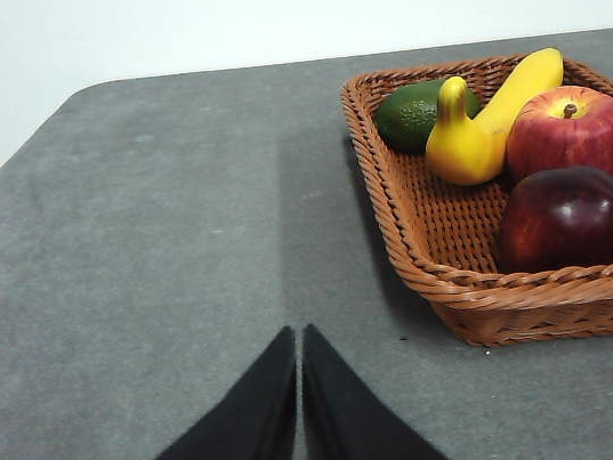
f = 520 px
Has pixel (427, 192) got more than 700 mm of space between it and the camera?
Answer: no
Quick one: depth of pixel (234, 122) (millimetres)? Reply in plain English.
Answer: It's roughly 547 mm from the lens.
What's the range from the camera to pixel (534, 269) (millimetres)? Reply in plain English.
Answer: The camera is 265 mm from pixel (534, 269).
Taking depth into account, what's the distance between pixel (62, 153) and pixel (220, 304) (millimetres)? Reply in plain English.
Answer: Close to 307 mm.
